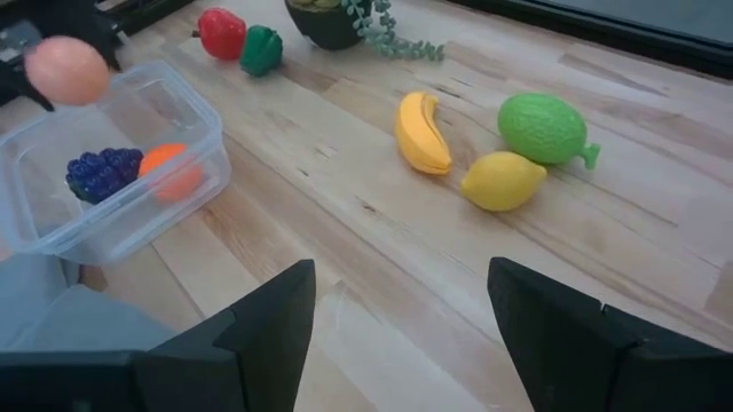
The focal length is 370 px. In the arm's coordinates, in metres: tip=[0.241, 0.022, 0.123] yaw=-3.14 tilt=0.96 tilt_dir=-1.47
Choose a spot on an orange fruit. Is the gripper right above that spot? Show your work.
Orange fruit: at (172, 169)
Spot straight below the gripper: (418, 369)
Offset right in the picture ≈ -0.170 m
Offset up in the picture ≈ 0.130 m
Picture right, in the arm's axes = (cos(yaw), sin(yaw)) = (cos(-3.14), sin(-3.14)) = (-1.000, -0.002)
Picture up, in the arm's axes = (-sin(yaw), cos(yaw)) = (0.002, -1.000)
Move = offset right * picture right + offset up * picture up = -0.170 * (-1.000, -0.002) + 0.130 * (0.002, -1.000) = (0.170, -0.130) m
Target = tip + move = (0.241, 0.022) + (0.170, -0.130) = (0.411, -0.108) m
Distance to move = sqrt(0.170^2 + (-0.130)^2) = 0.214 m
Lined up (within 0.02 m)? 0.214 >= 0.02, so no
